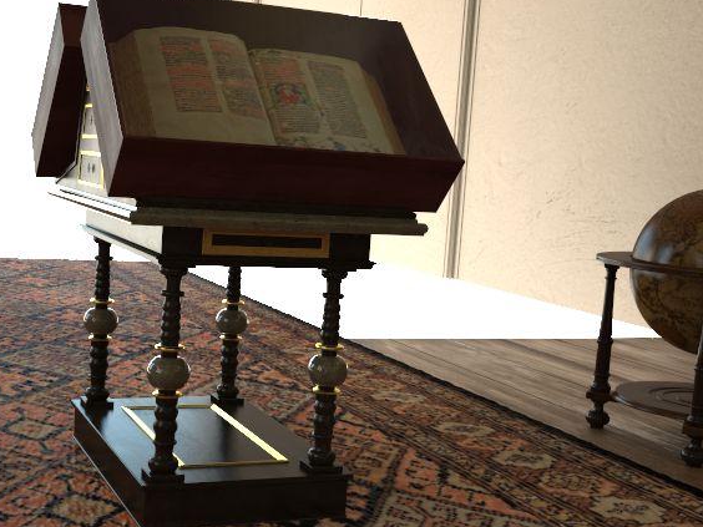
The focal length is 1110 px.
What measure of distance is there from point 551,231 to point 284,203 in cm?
849

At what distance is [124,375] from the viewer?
6.58 metres

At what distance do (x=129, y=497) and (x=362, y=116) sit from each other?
1670 mm

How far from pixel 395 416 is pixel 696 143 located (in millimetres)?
5284

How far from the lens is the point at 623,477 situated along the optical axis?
16.9 ft

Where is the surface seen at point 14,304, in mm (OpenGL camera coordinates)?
(-2778, -339, -9037)

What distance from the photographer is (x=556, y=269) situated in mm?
11932

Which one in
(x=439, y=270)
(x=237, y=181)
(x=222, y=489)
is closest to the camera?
(x=237, y=181)

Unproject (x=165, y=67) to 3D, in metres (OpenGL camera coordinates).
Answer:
(-0.64, 0.67, -3.78)

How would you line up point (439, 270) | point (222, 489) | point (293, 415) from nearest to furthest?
point (222, 489) < point (293, 415) < point (439, 270)

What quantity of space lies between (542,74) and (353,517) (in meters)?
8.81

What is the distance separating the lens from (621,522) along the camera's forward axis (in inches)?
176

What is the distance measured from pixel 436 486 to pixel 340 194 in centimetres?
153

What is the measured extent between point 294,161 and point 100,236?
4.30 ft

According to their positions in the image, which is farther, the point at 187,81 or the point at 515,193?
the point at 515,193

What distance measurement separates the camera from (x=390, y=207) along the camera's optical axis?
408cm

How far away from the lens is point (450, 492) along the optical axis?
4.70 meters

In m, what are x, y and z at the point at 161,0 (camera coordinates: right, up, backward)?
(-0.69, 0.96, -4.02)

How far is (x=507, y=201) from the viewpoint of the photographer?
12823 millimetres

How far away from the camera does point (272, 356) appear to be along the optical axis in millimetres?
7536

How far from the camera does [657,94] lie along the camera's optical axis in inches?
415

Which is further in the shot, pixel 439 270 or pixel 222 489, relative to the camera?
pixel 439 270
